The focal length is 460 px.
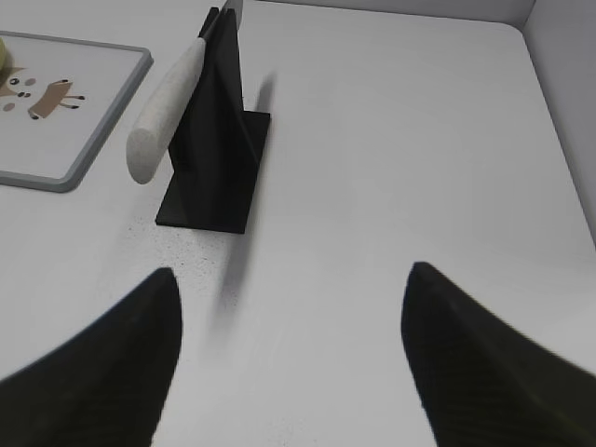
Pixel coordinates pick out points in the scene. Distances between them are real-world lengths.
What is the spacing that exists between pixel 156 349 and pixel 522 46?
628mm

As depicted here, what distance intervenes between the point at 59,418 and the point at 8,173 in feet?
1.433

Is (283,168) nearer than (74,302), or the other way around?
(74,302)

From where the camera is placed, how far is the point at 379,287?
0.370 metres

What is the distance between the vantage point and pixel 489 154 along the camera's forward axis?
46.8cm

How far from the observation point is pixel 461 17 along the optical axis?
0.631 m

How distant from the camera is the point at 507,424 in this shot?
0.069m

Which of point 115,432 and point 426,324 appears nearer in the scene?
point 115,432

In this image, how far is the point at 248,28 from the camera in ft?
1.962

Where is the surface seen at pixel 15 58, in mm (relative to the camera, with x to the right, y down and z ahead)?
(-330, -172, 534)

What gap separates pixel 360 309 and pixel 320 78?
29.4cm

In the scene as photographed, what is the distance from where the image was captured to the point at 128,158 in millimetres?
255

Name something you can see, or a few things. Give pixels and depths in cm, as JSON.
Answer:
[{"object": "knife", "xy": [169, 101], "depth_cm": 27.8}]

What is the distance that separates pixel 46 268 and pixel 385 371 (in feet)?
0.909

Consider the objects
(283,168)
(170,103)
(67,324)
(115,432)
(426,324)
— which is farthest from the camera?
(283,168)

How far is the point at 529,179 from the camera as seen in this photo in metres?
0.448

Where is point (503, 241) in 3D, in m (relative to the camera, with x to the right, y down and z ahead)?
(0.178, 0.031, 0.402)

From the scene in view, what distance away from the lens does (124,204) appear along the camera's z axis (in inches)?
16.33
